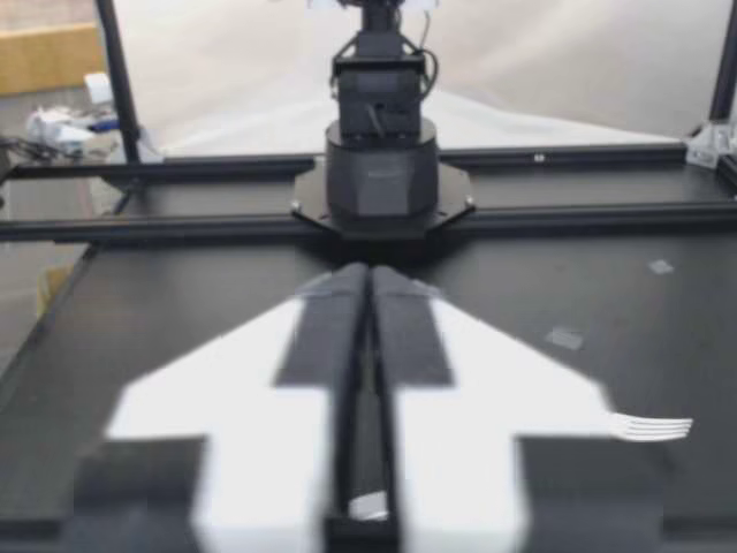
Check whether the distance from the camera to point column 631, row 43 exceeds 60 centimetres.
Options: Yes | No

Yes

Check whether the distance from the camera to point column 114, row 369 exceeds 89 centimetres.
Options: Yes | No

No

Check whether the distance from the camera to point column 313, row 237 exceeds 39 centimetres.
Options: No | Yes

Yes

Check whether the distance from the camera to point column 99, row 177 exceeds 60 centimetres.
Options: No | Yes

Yes

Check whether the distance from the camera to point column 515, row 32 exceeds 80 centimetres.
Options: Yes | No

Yes

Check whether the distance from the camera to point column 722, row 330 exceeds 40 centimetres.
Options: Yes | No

Yes

